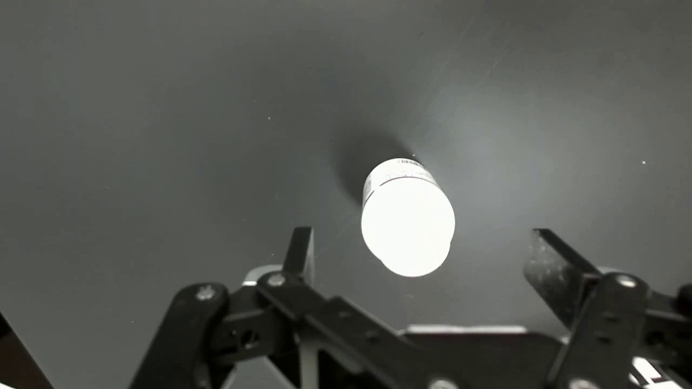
Question: Planning a pinch grasp on the white cap at (x=407, y=222): how wide is it (millimeters)? Roughly is fine. Say it as you would aloud.
Answer: Forty-eight millimetres.

Question: Guess how far the white cap at (x=407, y=222) is from the lens. Use millimeters. Roughly is fine. Say it as you would aloud.
Answer: Two hundred eight millimetres.

